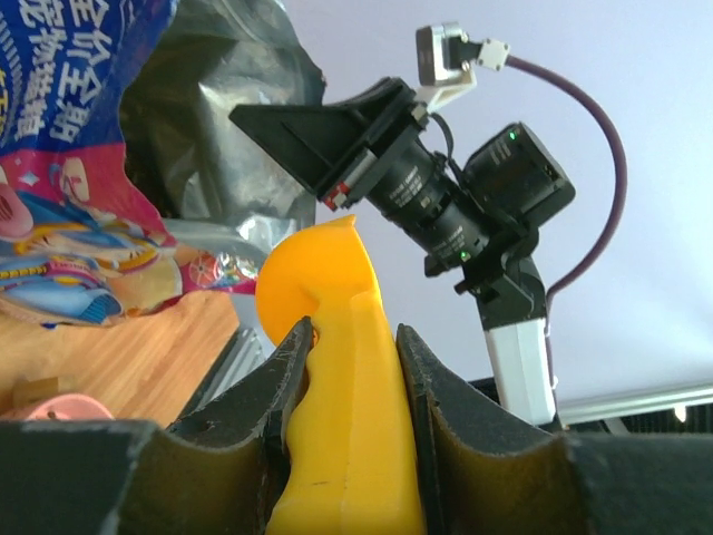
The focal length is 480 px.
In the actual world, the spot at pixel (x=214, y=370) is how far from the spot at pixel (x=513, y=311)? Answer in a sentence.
It comes to 51.0 cm.

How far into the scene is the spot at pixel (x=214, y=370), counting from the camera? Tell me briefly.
75.3 cm, roughly.

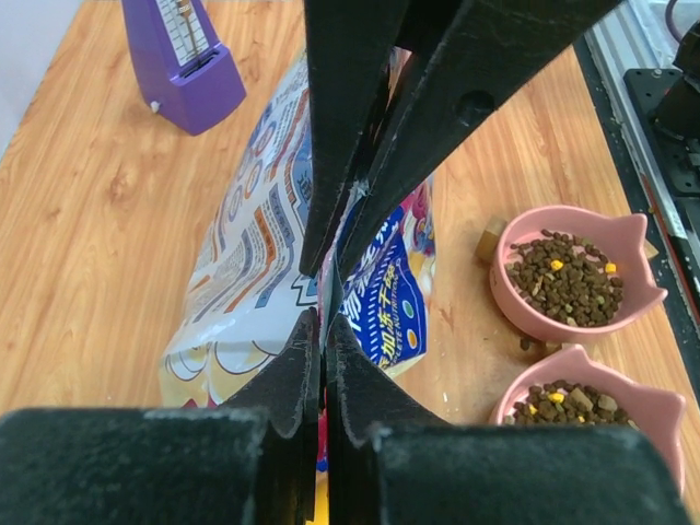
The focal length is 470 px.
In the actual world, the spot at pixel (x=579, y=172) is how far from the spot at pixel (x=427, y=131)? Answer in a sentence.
It comes to 49.1 cm.

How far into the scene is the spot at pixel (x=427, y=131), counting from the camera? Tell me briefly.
10.9 cm, roughly.

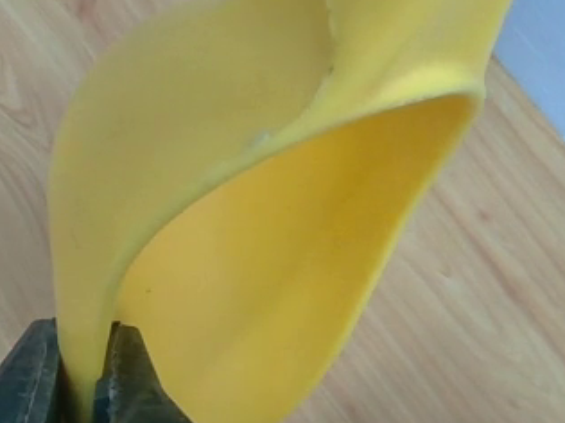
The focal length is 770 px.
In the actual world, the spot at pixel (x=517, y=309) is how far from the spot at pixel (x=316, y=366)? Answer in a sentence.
It comes to 41.6 cm.

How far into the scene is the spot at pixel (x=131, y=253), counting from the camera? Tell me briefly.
9.6 cm, roughly.

